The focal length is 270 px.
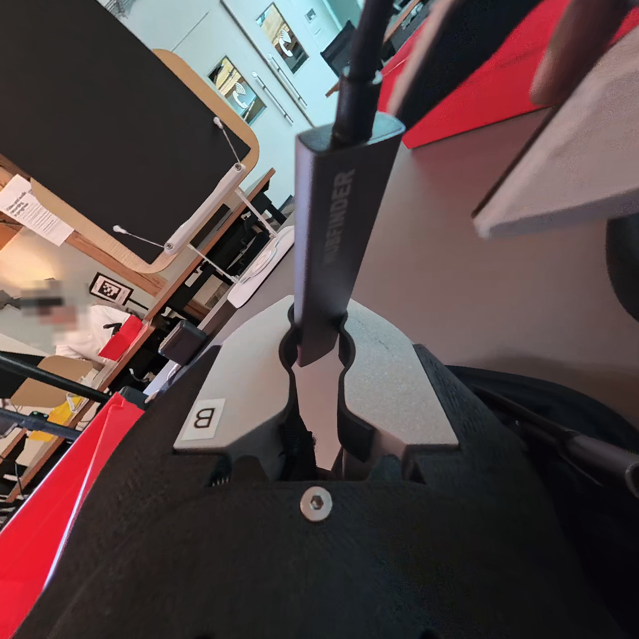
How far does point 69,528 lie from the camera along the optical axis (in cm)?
12.9

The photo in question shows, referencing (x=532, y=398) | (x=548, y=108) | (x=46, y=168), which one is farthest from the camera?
(x=46, y=168)

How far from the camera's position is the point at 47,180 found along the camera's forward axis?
1.431ft

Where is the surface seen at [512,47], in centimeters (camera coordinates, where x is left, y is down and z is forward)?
(-16.0, -22.6, 22.2)

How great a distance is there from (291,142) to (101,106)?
4.88 meters

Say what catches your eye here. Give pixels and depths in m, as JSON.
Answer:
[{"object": "slim grey usb-c hub", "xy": [331, 235], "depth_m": 0.070}, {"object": "grey table", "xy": [467, 311], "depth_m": 0.177}]

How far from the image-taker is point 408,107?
2.64 inches

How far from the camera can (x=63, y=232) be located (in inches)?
82.27

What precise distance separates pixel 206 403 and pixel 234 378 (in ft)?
0.04

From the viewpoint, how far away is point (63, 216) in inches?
17.65

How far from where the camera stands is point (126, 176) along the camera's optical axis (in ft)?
1.51

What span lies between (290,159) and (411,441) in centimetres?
534.2

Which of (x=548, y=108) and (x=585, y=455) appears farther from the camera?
(x=548, y=108)

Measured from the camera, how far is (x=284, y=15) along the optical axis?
404.2cm

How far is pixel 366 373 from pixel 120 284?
3135 millimetres

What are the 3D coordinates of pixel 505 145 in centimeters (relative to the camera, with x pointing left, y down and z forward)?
(-17.6, -16.5, 25.4)

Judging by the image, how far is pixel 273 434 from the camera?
0.07 metres
